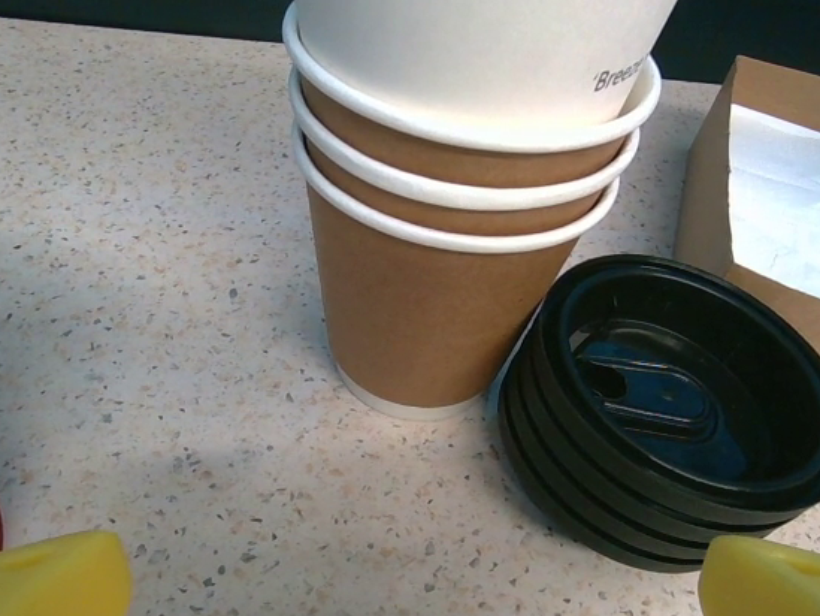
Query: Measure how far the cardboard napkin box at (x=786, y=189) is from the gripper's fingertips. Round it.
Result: 29 centimeters
